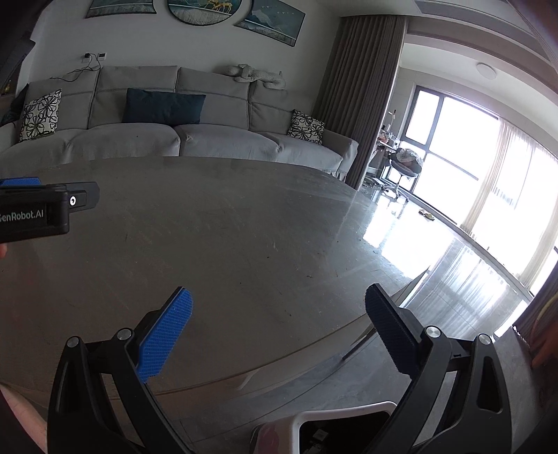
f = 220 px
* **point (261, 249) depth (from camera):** 1.2 feet
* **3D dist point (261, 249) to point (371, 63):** 8.8 feet
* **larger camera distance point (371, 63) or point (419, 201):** Point (419, 201)
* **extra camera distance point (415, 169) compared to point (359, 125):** 2.5 feet
